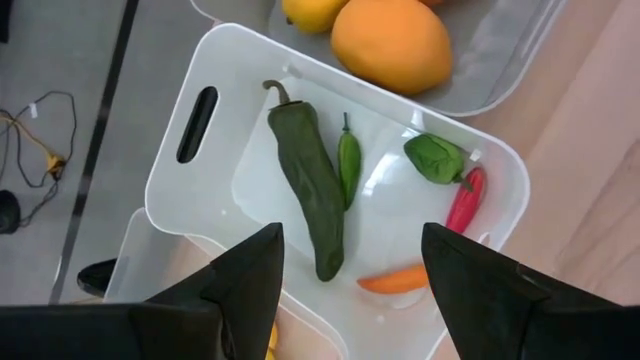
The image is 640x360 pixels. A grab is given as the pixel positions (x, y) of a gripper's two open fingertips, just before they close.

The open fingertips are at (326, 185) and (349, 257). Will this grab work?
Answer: No

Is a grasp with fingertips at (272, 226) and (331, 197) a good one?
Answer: No

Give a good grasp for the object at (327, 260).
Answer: [[293, 218], [358, 151]]

